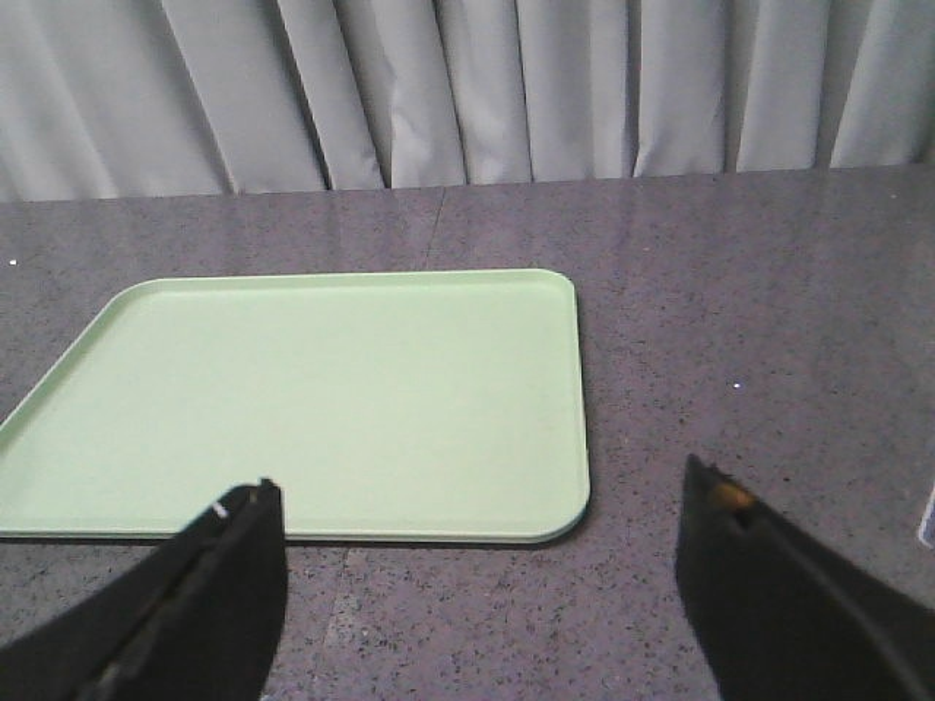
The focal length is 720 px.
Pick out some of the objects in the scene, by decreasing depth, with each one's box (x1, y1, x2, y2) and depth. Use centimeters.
gray curtain: [0, 0, 935, 200], 74.8 cm
light green tray: [0, 270, 589, 542], 46.7 cm

